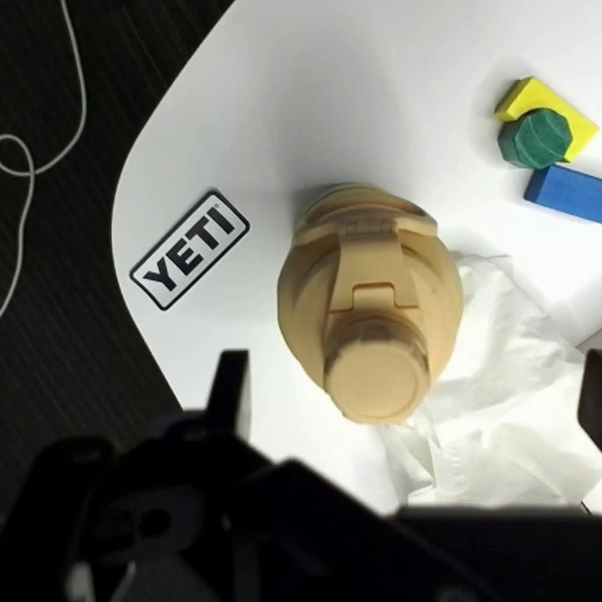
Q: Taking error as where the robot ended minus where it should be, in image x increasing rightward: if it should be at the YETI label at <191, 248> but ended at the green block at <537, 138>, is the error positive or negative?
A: Positive
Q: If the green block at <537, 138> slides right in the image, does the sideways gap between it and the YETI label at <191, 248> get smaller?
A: No
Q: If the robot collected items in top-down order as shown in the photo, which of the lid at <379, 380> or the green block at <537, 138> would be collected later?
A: The lid
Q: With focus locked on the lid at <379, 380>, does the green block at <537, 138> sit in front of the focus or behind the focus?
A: Behind the focus
